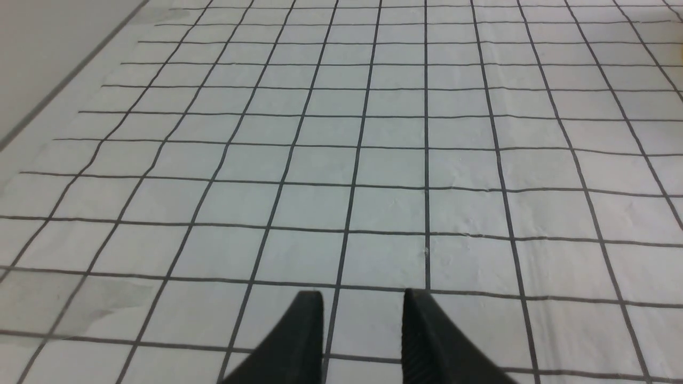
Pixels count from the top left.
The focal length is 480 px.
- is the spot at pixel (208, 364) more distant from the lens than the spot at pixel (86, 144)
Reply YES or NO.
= NO
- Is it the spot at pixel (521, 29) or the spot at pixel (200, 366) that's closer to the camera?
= spot at pixel (200, 366)
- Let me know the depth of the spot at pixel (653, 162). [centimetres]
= 31.2
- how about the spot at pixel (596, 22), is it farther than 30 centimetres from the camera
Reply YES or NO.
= YES
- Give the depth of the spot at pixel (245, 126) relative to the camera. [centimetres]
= 36.1
